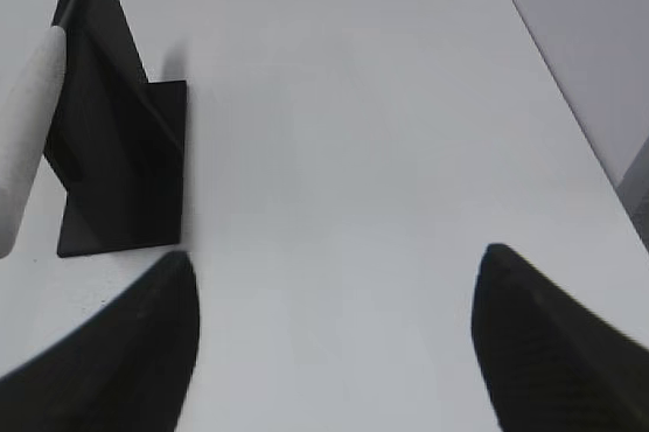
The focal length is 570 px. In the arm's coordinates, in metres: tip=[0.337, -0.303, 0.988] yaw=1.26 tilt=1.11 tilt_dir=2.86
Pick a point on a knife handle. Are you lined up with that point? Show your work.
Knife handle: pixel (15, 144)
Spot straight below the gripper: below the picture
Offset right in the picture ≈ -0.137 m
Offset up in the picture ≈ 0.109 m
Picture right, in the arm's axes = (cos(yaw), sin(yaw)) = (cos(1.26), sin(1.26)) = (0.306, 0.952)
Picture up, in the arm's axes = (-sin(yaw), cos(yaw)) = (-0.952, 0.306)
Move = offset right * picture right + offset up * picture up = -0.137 * (0.306, 0.952) + 0.109 * (-0.952, 0.306) = (-0.146, -0.097) m
Target = tip + move = (0.337, -0.303) + (-0.146, -0.097) = (0.191, -0.400) m
Length of the move = sqrt((-0.146)^2 + (-0.097)^2) = 0.175 m
Lined up (within 0.02 m)? 0.175 >= 0.02, so no
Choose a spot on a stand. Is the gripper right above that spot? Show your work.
Stand: pixel (114, 126)
Spot straight below the gripper: below the picture
Offset right in the picture ≈ -0.147 m
Offset up in the picture ≈ 0.203 m
Picture right, in the arm's axes = (cos(yaw), sin(yaw)) = (cos(1.26), sin(1.26)) = (0.306, 0.952)
Picture up, in the arm's axes = (-sin(yaw), cos(yaw)) = (-0.952, 0.306)
Move = offset right * picture right + offset up * picture up = -0.147 * (0.306, 0.952) + 0.203 * (-0.952, 0.306) = (-0.238, -0.078) m
Target = tip + move = (0.337, -0.303) + (-0.238, -0.078) = (0.099, -0.381) m
Length of the move = sqrt((-0.238)^2 + (-0.078)^2) = 0.250 m
Lined up (within 0.02 m)? 0.250 >= 0.02, so no
